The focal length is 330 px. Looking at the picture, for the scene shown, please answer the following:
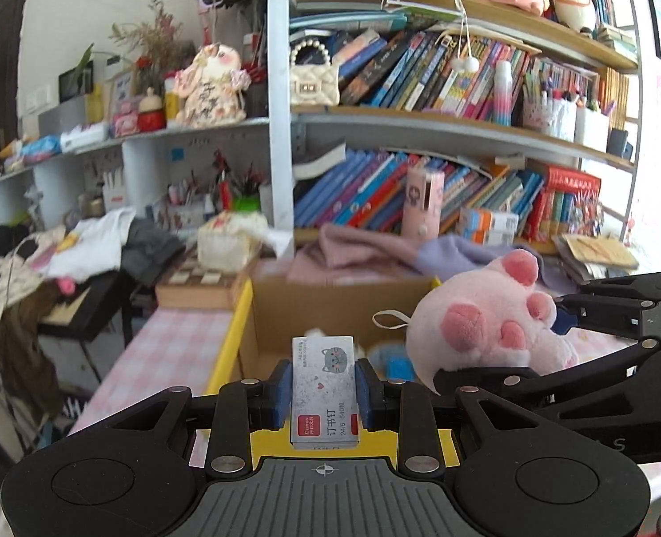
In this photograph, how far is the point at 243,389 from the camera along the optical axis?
9.2cm

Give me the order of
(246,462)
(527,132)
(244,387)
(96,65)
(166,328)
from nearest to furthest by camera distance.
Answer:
1. (246,462)
2. (244,387)
3. (166,328)
4. (527,132)
5. (96,65)

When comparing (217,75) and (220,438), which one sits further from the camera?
(217,75)

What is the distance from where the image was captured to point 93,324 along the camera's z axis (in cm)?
48.9

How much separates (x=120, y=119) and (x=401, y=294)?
0.785 metres

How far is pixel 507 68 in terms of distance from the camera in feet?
1.860

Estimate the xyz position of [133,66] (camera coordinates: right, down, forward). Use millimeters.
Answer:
(-572, -605, 712)

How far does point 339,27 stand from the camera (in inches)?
21.70

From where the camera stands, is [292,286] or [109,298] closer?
[292,286]

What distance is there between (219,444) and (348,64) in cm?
73.2

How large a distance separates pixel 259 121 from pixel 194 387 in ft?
1.760

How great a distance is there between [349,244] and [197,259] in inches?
11.71

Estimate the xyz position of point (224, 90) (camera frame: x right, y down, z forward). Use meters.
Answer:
(-0.211, -0.360, 0.574)

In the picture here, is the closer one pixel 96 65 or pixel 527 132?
pixel 527 132

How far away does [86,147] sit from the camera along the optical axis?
0.679m

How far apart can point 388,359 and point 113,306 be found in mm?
532

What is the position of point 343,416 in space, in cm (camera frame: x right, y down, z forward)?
(0.5, 5.7, 11.8)

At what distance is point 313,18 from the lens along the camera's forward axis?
0.520 metres

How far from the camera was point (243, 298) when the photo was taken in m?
0.358

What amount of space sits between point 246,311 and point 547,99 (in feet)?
2.445

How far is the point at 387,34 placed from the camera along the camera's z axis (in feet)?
1.945

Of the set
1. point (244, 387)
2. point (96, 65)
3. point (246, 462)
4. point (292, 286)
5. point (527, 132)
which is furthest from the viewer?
point (96, 65)

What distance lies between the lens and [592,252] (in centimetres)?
57.8
